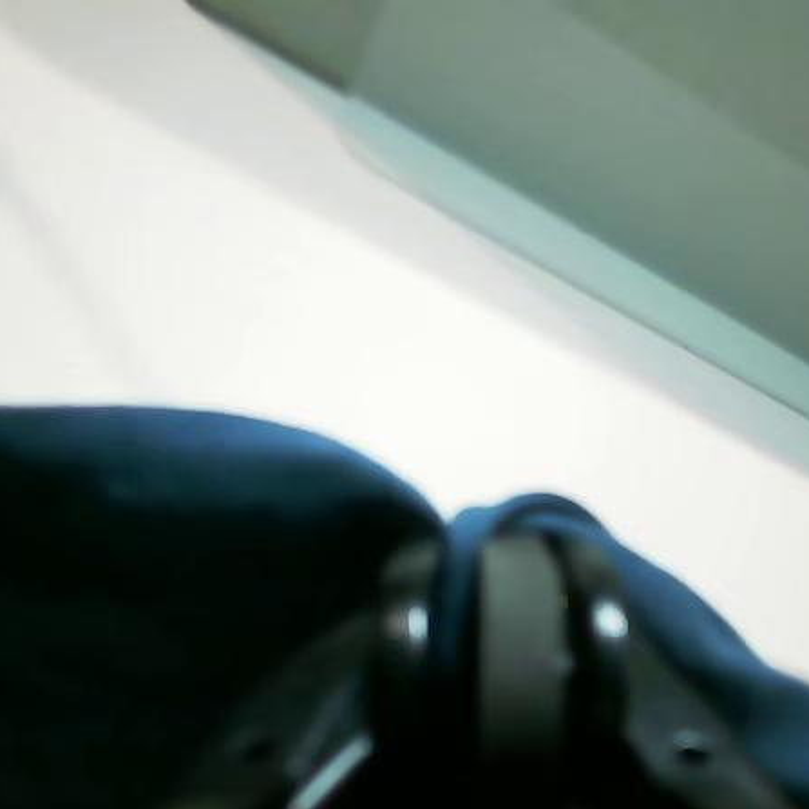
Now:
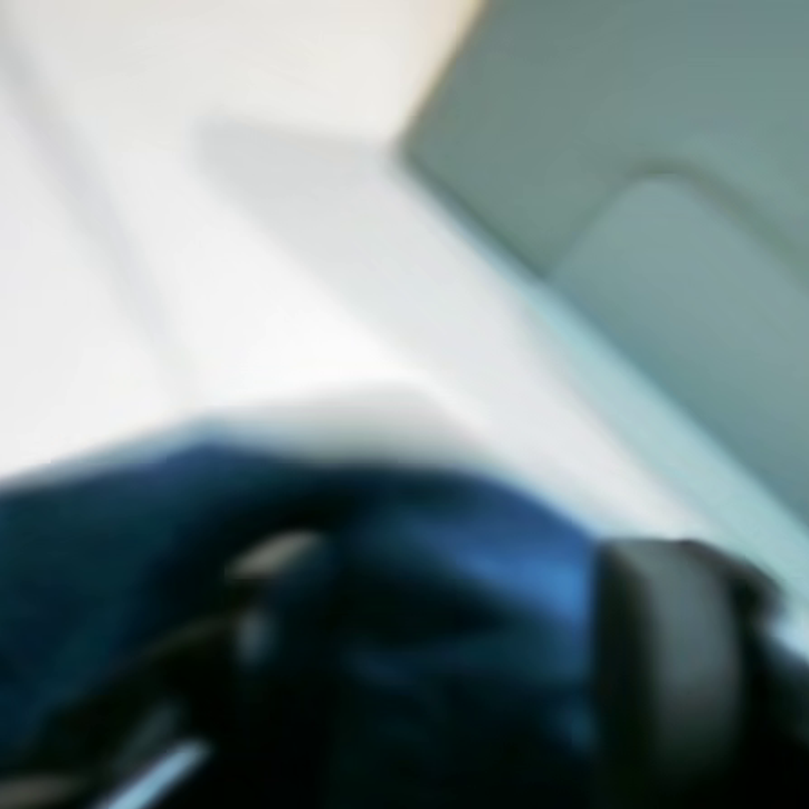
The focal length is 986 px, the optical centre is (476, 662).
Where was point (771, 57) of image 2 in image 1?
out of view
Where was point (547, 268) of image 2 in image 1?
[346, 77]
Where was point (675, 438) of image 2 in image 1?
[511, 210]
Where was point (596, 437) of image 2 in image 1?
[431, 217]
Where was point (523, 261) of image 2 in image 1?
[327, 75]
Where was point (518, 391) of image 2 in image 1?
[347, 188]
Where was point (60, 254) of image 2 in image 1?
out of view
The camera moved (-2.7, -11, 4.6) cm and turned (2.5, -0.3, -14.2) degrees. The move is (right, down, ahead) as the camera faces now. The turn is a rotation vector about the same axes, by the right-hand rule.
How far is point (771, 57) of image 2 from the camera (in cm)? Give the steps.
Match in image 1: out of view, so can't triangulate
Estimated depth ≈ 44.8 cm
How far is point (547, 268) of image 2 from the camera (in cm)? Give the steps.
Match in image 1: (346, 77)
Lens distortion: small
Without the rotation = (346, 77) rotated by (-2.5, 0.3, 14.2) degrees = (493, 121)
Disparity in y = 121 - 268 = -147 px
Pixels from centre = 121 - 662 = -541 px
Depth = (focal length × move down - pixels from centre × move ahead) / disparity = (986 × (-11) - (-541) × 4.6) / (-147) = (-10846 - (-2488.6)) / (-147) = -8357.4 / (-147) = 56.9 cm
